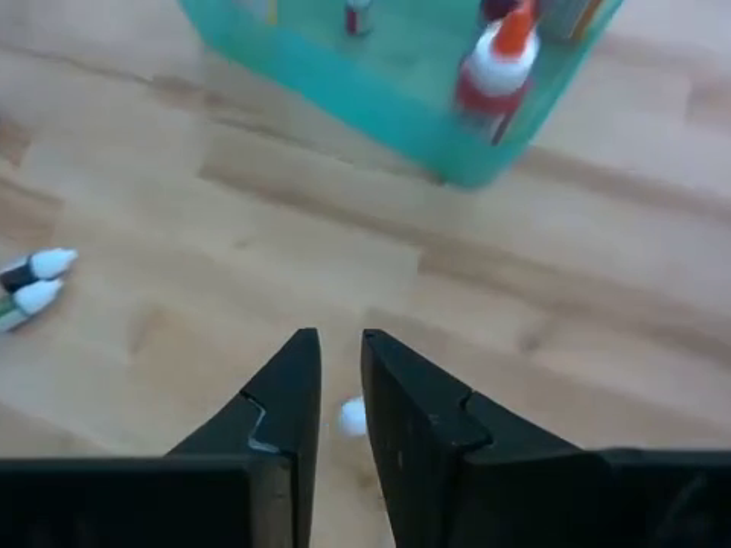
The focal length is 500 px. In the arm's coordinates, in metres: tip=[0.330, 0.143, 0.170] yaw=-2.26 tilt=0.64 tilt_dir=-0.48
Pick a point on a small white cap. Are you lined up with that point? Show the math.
Small white cap: at (352, 414)
Spot straight below the gripper: (369, 389)
Gap right in the picture: about -0.008 m
Gap up in the picture: about -0.014 m
Picture right, in the arm's axes = (cos(yaw), sin(yaw)) = (cos(-2.26), sin(-2.26)) = (-0.636, -0.772)
Picture up, in the arm's axes = (-sin(yaw), cos(yaw)) = (0.772, -0.636)
Move = gap right * picture right + gap up * picture up = -0.008 * (-0.636, -0.772) + (-0.014) * (0.772, -0.636) = (-0.006, 0.015) m
Target = tip + move = (0.330, 0.143) + (-0.006, 0.015) = (0.324, 0.158) m
Length of the move = sqrt((-0.006)^2 + 0.015^2) = 0.016 m
Lined up (within 0.02 m)? 0.016 < 0.02, so yes
